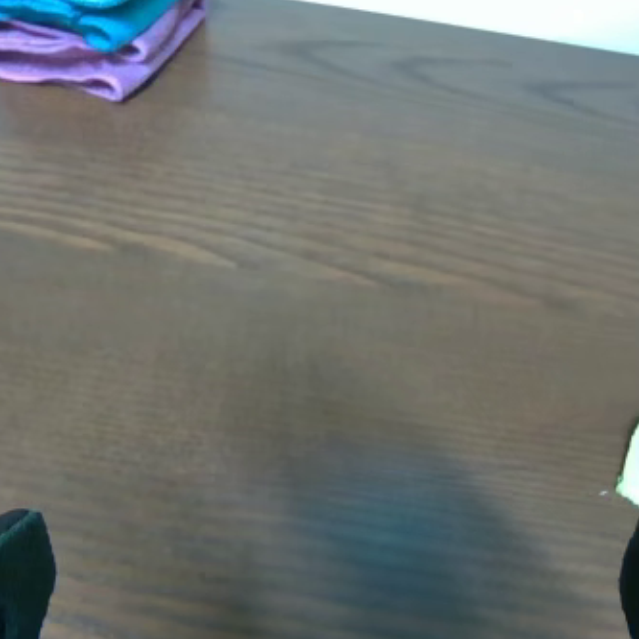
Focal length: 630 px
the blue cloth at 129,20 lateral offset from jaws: 125 mm left
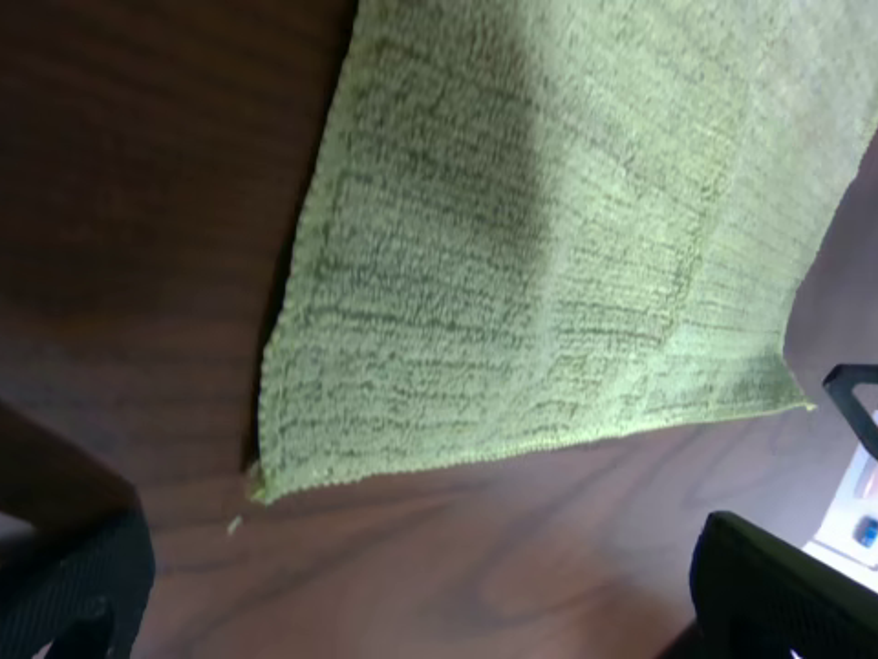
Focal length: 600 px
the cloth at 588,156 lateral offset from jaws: 44 mm right
